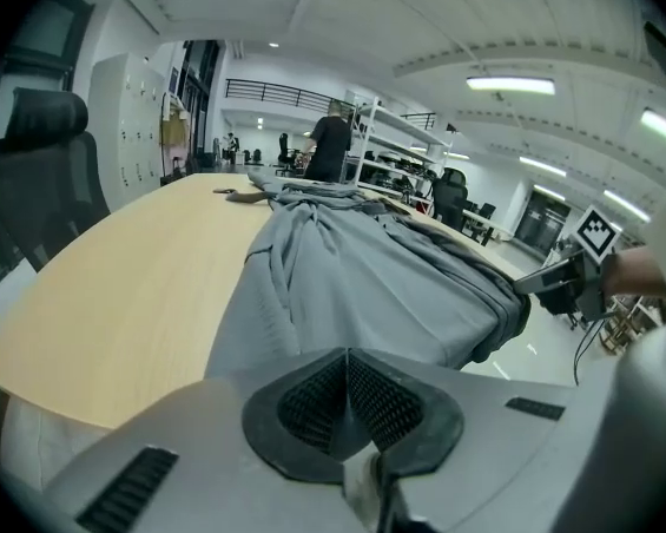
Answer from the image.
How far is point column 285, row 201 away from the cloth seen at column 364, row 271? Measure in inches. 9.9 in
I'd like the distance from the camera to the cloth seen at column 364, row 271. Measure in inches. 8.1 in
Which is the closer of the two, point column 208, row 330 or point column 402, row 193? Point column 208, row 330
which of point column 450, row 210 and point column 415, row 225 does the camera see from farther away Point column 450, row 210
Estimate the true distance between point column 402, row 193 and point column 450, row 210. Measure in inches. 65.1 in
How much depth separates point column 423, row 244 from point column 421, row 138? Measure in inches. 101.1 in
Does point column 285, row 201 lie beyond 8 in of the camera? Yes
